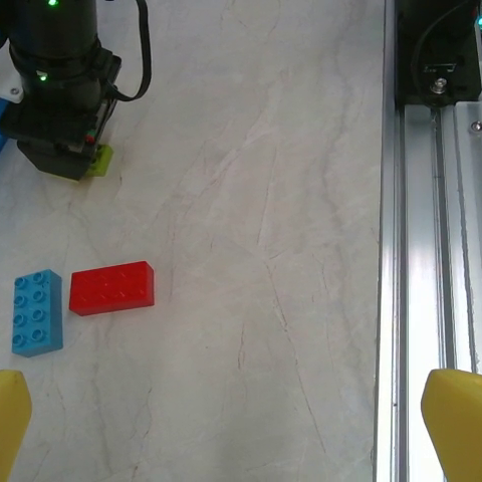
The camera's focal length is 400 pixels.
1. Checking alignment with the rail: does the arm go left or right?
Right.
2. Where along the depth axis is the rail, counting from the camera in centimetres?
29 centimeters.
